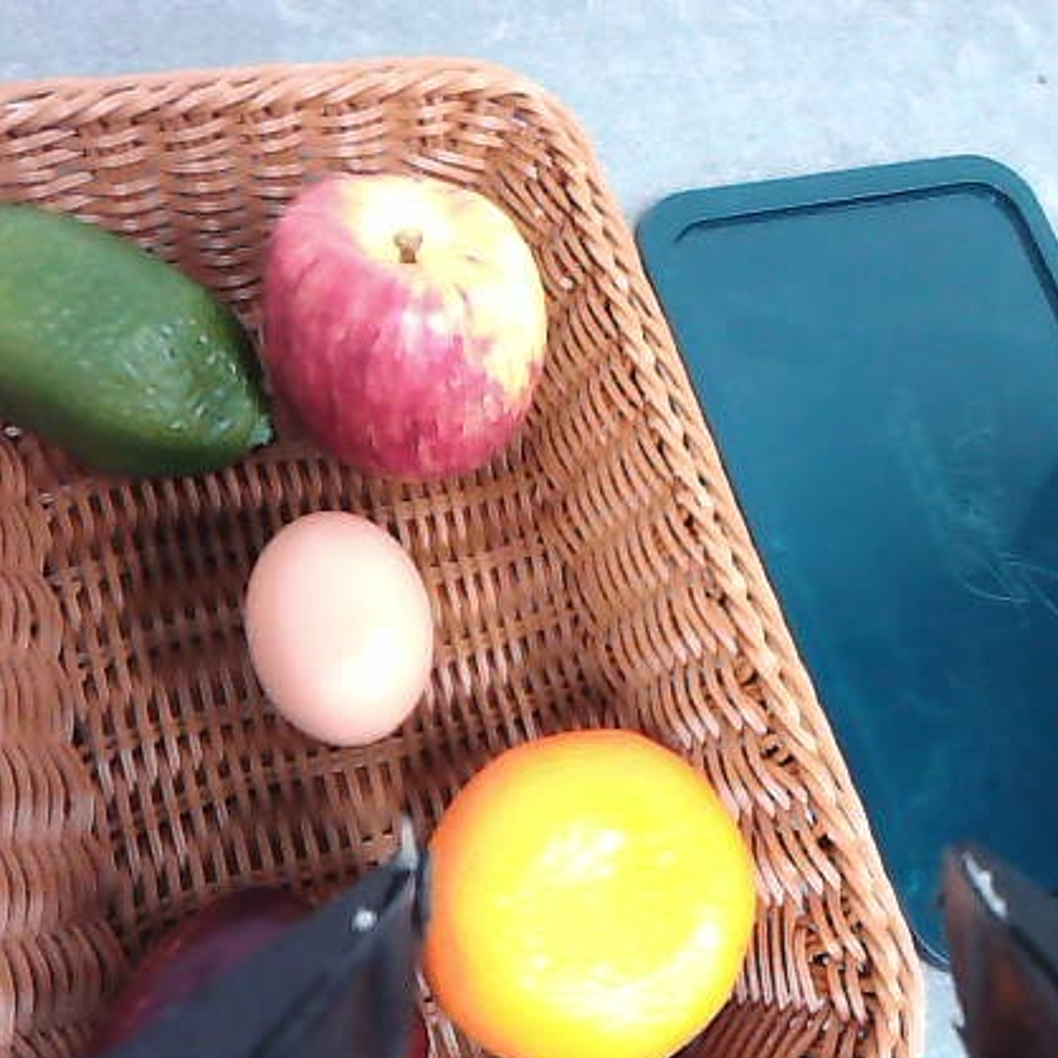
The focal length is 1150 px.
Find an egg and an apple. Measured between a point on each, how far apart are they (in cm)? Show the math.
Egg: pixel (337, 601), depth ≈ 27.3 cm
Apple: pixel (403, 310), depth ≈ 26.9 cm
Offset in the image plane ≈ 7.0 cm
Depth offset = 27.3 − 26.9 = 0.4 cm
Total distance = √(offset in the image plane² + depth offset²) = √(7.0² + 0.4²) = 7.0 cm
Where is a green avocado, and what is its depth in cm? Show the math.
Position in the image: (49, 317)
Edge pixels: (42, 434), (142, 252)
Size in the image = √((142 − 42)² + (434 − 252)²) = 208 px
Physical size ≈ 5.0 cm
Depth = focal length × physical size / size in the image = 1150 × 5.0 / 208 = 27.6 cm
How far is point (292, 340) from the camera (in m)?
0.28
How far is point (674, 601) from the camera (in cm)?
30.2
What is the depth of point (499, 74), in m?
0.32
